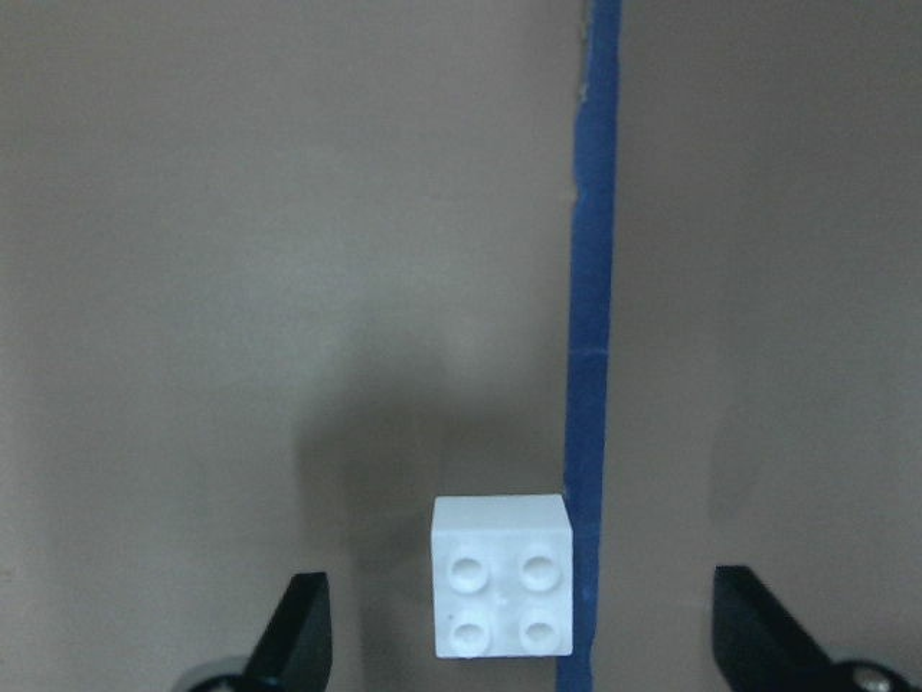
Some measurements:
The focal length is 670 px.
Query: Work out where to send the fingers, relative to themselves, to reach the white block at <500, 547>.
Result: left: 4 millimetres, up: 14 millimetres, back: 9 millimetres
